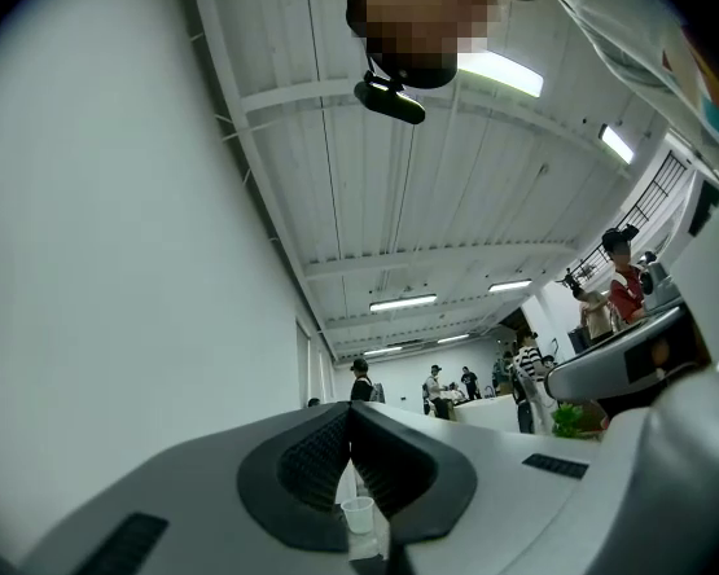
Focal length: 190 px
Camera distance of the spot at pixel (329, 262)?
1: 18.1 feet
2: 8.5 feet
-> 2
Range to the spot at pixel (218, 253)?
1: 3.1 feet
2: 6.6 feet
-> 1
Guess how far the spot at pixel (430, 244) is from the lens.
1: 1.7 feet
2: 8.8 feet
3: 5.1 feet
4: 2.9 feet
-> 2
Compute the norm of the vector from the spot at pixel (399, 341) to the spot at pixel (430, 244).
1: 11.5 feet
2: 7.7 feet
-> 1
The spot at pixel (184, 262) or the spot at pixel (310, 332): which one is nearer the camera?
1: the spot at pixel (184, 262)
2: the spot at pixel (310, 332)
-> 1
